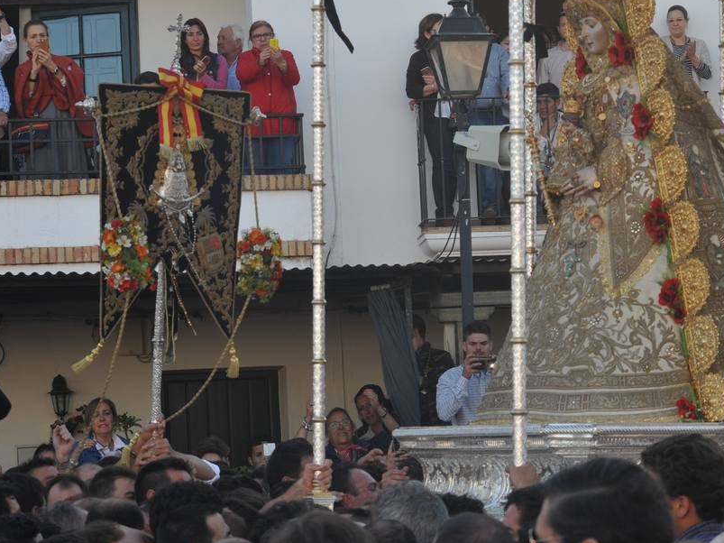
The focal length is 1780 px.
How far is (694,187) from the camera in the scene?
9746 millimetres

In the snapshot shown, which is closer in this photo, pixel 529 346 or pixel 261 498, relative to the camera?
pixel 261 498

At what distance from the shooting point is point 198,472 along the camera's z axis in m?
9.55

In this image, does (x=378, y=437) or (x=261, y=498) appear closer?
(x=261, y=498)

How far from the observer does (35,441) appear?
17.0 m

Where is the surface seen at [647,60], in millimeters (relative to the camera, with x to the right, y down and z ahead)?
(1579, -1163, 9813)

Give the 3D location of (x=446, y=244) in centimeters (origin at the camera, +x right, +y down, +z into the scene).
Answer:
(76, -24, 1584)

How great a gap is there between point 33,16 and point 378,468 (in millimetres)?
9057

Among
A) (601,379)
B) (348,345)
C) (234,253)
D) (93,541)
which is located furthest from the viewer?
(348,345)

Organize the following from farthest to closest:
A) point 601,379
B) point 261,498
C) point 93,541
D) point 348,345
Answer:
point 348,345
point 601,379
point 261,498
point 93,541

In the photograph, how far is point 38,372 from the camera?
17196 mm

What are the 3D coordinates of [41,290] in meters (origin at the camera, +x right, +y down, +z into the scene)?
(-2.91, 0.18, 16.29)

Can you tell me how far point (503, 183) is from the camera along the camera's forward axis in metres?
16.3

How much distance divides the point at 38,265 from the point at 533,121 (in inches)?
256

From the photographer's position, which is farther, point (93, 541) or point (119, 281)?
point (119, 281)

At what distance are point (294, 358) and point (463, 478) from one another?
793 cm

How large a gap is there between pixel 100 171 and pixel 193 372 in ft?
22.2

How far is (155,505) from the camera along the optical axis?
673cm

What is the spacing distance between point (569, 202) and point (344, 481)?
210 centimetres

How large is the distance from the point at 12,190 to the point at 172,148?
5.38m

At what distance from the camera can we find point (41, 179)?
16.1 metres

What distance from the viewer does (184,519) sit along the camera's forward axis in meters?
6.05

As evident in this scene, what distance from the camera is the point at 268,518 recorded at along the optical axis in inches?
245
